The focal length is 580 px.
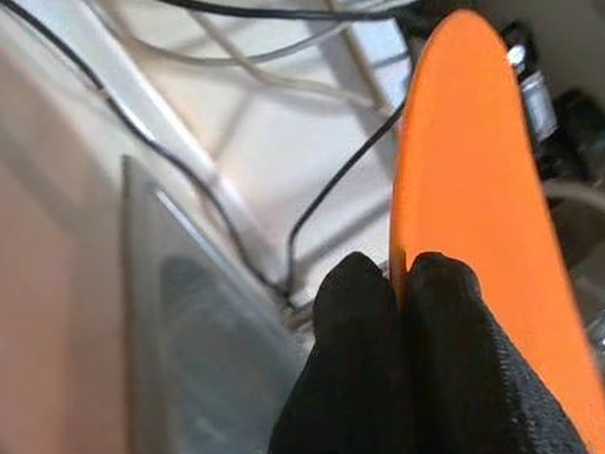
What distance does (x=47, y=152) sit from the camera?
32.0 centimetres

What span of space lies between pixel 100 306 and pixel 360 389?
228mm

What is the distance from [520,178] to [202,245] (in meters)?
0.31

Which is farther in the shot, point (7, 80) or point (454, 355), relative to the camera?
point (7, 80)

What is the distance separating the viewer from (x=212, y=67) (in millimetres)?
496

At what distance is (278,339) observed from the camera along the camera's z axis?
545mm

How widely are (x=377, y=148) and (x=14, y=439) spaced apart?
0.46 meters

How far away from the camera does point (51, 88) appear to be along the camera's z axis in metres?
0.38

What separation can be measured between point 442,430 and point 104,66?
1.498 feet

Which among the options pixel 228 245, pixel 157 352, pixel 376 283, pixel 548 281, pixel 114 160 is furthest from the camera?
pixel 228 245

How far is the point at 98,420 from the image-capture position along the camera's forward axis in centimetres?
21.2

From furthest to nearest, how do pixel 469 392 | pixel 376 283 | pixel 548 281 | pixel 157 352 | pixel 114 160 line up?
pixel 114 160, pixel 157 352, pixel 548 281, pixel 376 283, pixel 469 392

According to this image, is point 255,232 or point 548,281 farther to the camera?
point 255,232

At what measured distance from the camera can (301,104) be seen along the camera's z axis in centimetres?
53.4

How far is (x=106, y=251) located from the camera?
313mm

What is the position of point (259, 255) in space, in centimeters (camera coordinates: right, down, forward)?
(-4.3, 3.0, 59.7)

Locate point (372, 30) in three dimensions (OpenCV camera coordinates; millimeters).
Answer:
(58, -164, 482)

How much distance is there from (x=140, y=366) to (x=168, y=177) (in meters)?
0.27

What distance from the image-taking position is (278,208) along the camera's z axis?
59.3 centimetres

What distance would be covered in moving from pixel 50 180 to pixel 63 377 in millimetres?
130

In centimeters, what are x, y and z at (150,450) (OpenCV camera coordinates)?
(-5.8, 8.5, 22.1)

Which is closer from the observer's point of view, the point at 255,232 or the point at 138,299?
the point at 138,299

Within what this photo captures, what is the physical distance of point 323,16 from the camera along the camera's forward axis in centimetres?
41.7
